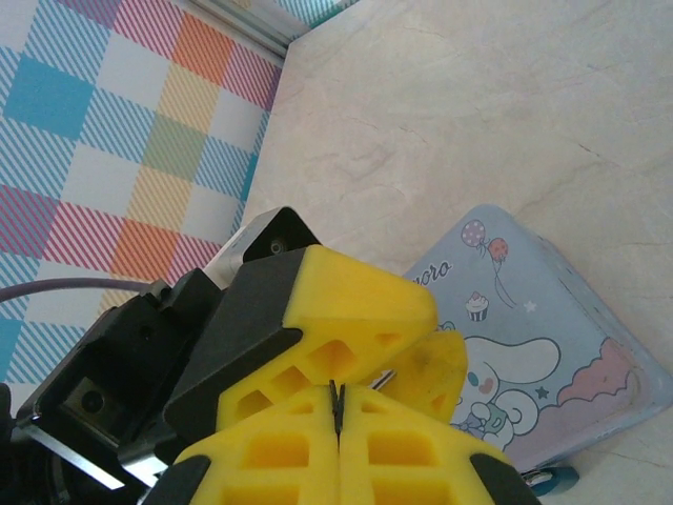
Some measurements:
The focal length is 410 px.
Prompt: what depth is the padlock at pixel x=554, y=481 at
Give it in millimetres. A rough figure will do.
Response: The camera is 227 mm from the padlock at pixel x=554, y=481.

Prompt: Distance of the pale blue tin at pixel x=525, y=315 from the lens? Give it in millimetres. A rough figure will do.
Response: I'd say 210 mm.

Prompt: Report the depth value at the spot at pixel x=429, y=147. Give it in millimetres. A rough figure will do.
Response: Looks like 395 mm.

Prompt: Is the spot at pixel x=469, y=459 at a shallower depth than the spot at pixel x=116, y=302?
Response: Yes

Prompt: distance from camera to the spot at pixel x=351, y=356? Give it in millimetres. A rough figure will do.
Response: The depth is 103 mm.

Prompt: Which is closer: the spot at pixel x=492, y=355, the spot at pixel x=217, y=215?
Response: The spot at pixel x=492, y=355 is closer.

